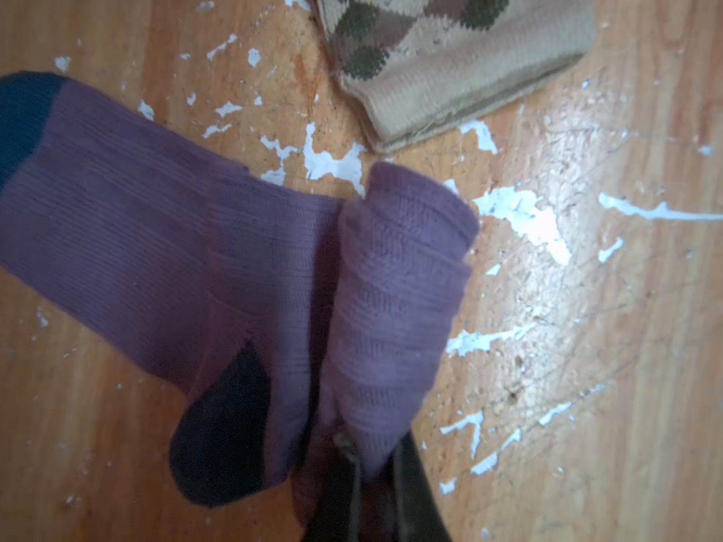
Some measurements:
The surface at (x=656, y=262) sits 104 mm from the camera.
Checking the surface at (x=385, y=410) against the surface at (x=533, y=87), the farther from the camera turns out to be the surface at (x=533, y=87).
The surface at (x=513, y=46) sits 93 mm from the camera.
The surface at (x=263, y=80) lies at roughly 120 mm from the camera.
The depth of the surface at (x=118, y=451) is 132 mm.
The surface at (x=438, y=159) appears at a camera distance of 112 mm.
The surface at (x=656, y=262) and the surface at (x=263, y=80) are 159 mm apart.
